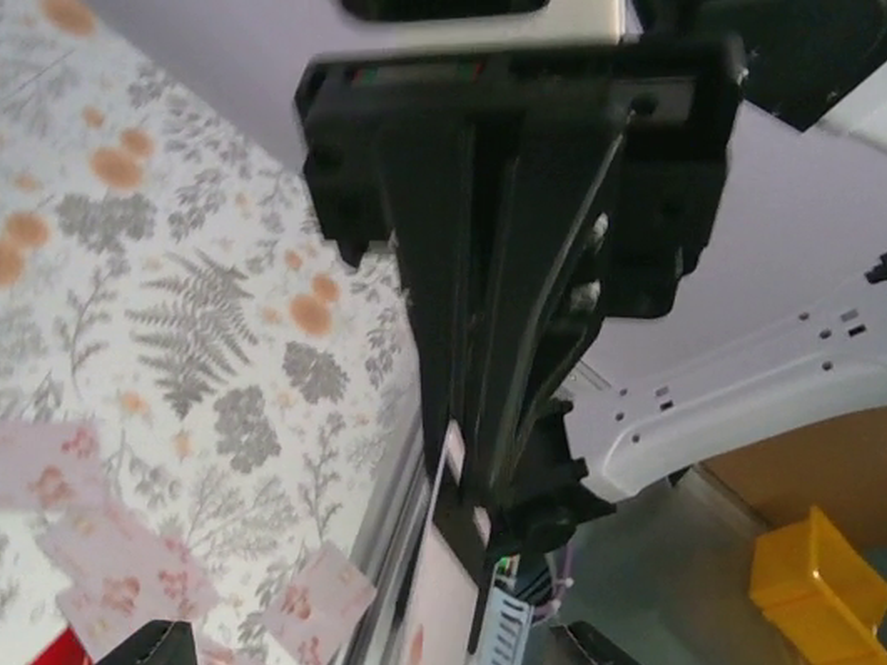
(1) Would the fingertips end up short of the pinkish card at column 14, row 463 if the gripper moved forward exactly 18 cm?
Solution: yes
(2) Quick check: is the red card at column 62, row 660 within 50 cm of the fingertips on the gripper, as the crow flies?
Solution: yes
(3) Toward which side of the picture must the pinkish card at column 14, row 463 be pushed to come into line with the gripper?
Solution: right
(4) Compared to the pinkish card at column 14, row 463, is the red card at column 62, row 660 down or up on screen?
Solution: down
